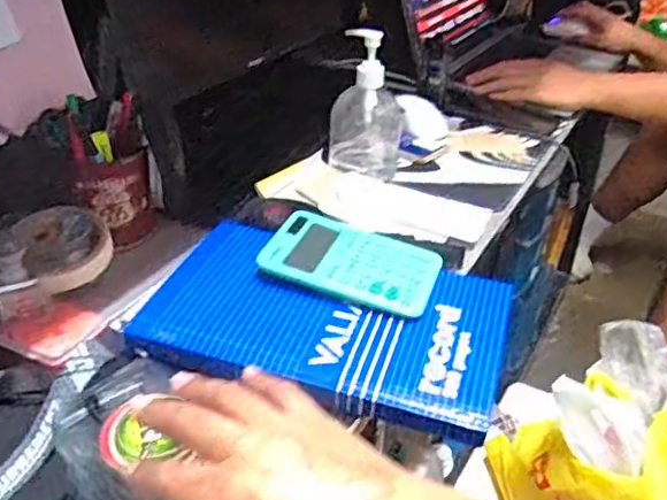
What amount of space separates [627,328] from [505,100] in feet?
1.606

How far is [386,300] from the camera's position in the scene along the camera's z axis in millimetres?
581

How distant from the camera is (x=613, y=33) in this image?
1361 mm

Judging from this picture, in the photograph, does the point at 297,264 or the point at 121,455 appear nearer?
the point at 121,455

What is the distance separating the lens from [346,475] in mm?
294

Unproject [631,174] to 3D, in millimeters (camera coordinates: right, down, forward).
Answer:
(758, -193, 1752)

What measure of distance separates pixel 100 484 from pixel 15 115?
0.345 m

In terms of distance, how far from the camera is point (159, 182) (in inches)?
27.21

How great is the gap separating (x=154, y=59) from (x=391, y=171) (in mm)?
391

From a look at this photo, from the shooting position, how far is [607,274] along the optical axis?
1929 mm

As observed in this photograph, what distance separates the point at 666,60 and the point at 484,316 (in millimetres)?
1073

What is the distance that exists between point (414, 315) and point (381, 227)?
0.186 meters

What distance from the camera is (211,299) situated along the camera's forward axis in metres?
0.579

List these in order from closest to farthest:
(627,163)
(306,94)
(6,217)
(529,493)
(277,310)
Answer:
(277,310)
(6,217)
(529,493)
(306,94)
(627,163)

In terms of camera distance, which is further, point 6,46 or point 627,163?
point 627,163

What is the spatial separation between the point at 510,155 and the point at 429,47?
0.228 meters

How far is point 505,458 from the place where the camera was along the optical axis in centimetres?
78.5

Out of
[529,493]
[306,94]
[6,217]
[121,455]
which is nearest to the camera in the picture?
[121,455]

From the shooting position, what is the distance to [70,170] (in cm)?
65.7

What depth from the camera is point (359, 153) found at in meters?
0.864

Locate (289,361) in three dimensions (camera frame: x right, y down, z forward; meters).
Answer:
(-0.034, 0.085, 0.530)

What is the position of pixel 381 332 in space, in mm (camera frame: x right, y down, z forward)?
(39, 67, 565)

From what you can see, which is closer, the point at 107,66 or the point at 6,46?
the point at 6,46
